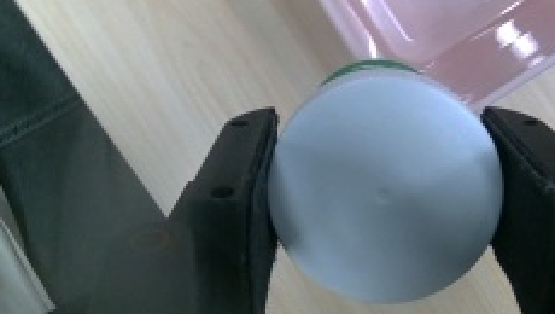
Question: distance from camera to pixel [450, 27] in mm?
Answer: about 270 mm

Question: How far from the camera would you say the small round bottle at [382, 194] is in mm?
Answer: about 86 mm

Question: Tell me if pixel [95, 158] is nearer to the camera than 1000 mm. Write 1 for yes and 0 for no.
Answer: 1

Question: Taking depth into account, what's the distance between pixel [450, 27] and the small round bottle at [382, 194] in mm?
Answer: about 212 mm

